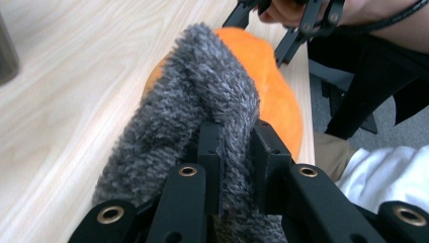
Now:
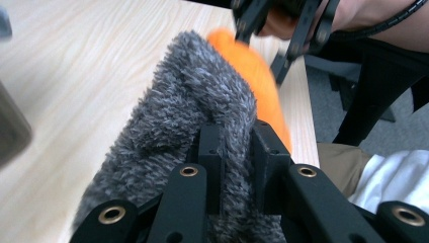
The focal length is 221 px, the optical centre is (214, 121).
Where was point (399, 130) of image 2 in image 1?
[379, 141]
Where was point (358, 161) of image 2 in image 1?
[345, 151]
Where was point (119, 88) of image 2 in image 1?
[119, 40]
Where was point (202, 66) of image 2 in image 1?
moved
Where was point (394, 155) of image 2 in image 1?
[378, 150]
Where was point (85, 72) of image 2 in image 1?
[84, 19]
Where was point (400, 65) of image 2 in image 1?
[397, 63]
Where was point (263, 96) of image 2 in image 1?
moved
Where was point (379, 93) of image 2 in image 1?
[373, 91]
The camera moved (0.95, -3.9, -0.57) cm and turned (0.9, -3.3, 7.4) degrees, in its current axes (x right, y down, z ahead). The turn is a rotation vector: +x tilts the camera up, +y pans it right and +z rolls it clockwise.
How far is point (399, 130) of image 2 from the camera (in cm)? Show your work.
Same point in image 1: (379, 141)
Lens distortion: small
Corrected for the turn = (379, 141) rotated by (-0.9, 3.3, -7.4) degrees = (401, 122)
Disparity in y = 122 − 130 = -8 px, too small to triangulate
Estimated depth ≈ 121.7 cm
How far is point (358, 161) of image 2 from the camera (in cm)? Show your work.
Same point in image 1: (345, 151)
Lens distortion: small
Corrected for the turn = (345, 151) rotated by (-0.9, 3.3, -7.4) degrees = (366, 137)
Disparity in y = 137 − 161 = -24 px
Pixels from centre = 137 − 121 = 16 px
Depth = (focal length × move down − pixels from centre × move ahead) / disparity = (221 × (-3.9) − 16 × (-0.57)) / (-24) = (-861.9 − (-9.12)) / (-24) = -852.78 / (-24) = 35.5 cm
